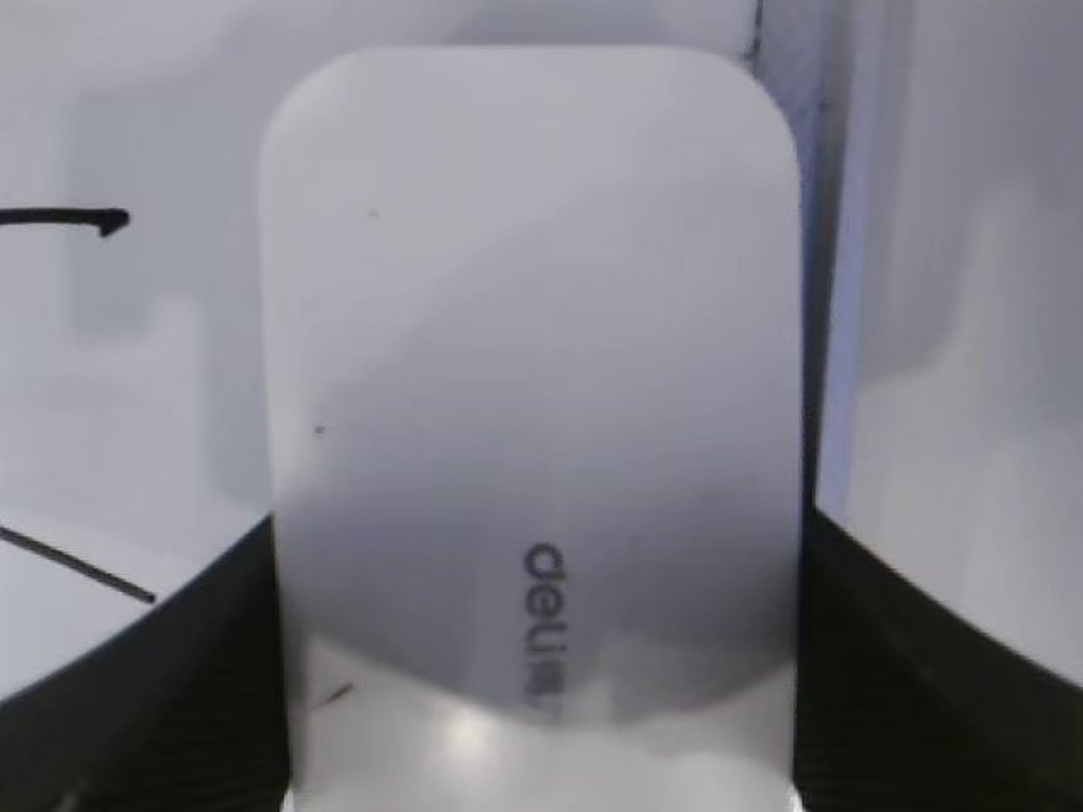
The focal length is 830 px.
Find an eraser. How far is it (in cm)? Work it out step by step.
Position in the image: (533, 374)
Opposite edges: (269, 428), (801, 428)
Apparent size = 801 − 269 = 532 px
True size ≈ 6.2 cm
Distance from the camera = focal length × true size ÷ apparent size = 830 × 6.2 ÷ 532 = 9.7 cm
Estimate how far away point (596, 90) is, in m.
0.10
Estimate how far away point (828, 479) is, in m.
0.14
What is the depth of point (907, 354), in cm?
13.8
